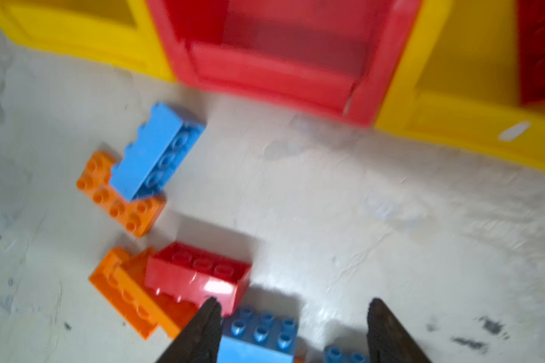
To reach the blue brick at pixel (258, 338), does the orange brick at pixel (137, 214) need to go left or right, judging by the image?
right
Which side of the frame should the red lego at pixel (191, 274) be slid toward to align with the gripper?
right
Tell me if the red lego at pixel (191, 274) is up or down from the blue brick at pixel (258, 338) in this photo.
up
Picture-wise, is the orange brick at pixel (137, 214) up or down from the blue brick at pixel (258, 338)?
up
